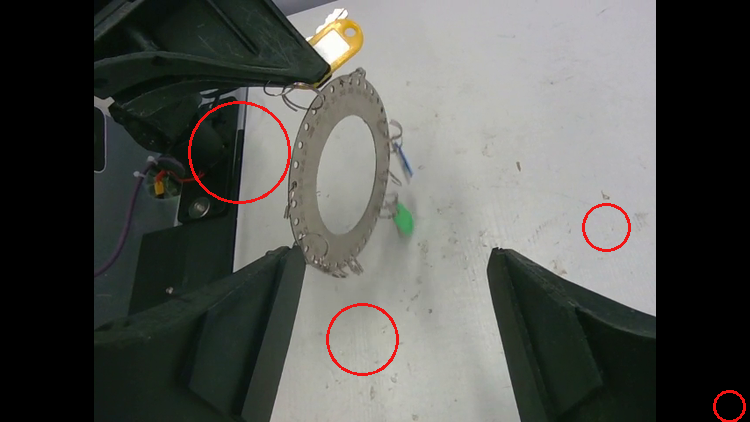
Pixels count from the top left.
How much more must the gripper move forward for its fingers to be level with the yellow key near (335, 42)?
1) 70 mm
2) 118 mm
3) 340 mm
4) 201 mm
2)
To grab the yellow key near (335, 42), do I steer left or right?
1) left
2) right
1)
